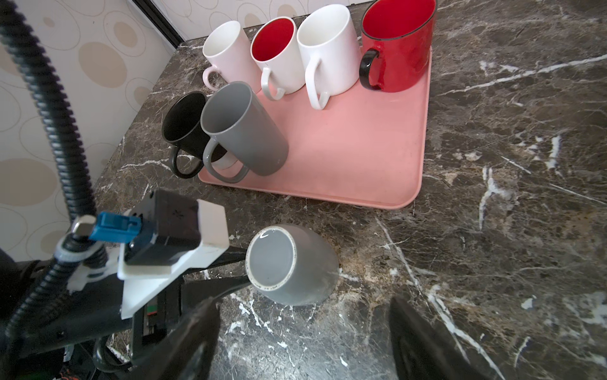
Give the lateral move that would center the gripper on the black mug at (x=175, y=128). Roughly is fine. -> left by 0.21 meters
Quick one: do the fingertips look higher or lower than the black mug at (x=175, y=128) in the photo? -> lower
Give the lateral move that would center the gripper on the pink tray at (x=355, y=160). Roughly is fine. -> right by 0.08 meters
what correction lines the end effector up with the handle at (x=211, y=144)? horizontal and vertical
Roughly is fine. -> left by 0.12 meters, up by 0.01 meters
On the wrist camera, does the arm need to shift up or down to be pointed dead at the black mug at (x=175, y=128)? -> up
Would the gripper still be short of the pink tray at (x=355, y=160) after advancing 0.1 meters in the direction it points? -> yep
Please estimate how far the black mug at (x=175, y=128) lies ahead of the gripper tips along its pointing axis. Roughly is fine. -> 0.30 meters
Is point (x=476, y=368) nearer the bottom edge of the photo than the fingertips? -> yep
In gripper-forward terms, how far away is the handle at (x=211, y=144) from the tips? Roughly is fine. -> 0.21 meters
